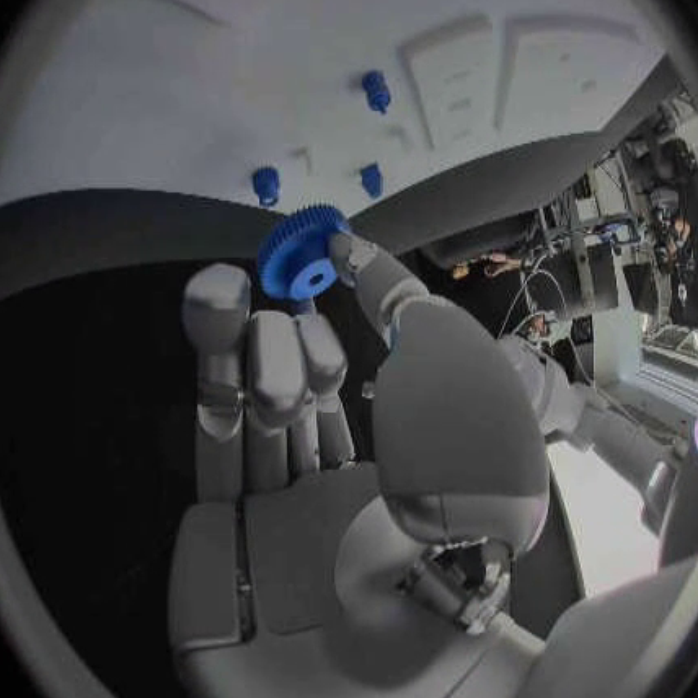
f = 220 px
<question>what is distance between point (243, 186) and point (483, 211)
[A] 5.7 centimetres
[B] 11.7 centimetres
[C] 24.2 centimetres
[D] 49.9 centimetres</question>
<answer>[D]</answer>
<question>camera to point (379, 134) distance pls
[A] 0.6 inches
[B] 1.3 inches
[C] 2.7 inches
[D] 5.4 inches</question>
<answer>[D]</answer>
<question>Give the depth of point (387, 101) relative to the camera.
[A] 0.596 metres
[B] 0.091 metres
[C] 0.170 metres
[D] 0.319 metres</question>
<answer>[B]</answer>
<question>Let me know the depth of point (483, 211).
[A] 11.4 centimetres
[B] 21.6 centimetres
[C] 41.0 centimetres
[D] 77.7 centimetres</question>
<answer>[C]</answer>
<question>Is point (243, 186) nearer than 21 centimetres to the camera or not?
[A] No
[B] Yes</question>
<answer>[B]</answer>
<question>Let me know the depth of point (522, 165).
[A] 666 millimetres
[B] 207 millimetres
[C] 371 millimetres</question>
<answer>[B]</answer>
